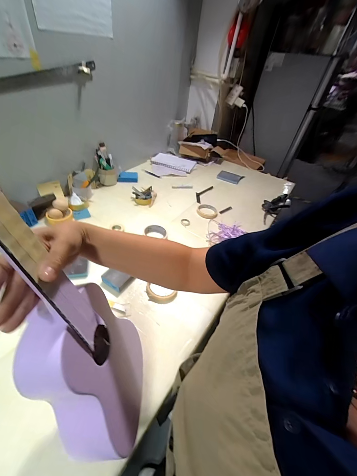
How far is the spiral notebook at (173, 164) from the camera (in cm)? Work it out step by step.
Edges: (150, 164), (196, 164)
Physical size ≈ 27.0 cm
Size in pixels = 196 - 150 = 46 px
Focal length ≈ 210 px
Depth = focal length × physical size / size in pixels = 210 × 27.0 / 46 = 123.3 cm
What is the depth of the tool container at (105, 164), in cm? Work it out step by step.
Edges: (103, 142), (109, 186)
Physical size ≈ 21.6 cm
Size in pixels = √((109 - 103)² + (186 - 142)²) = 44 px
Depth = focal length × physical size / size in pixels = 210 × 21.6 / 44 = 103.1 cm
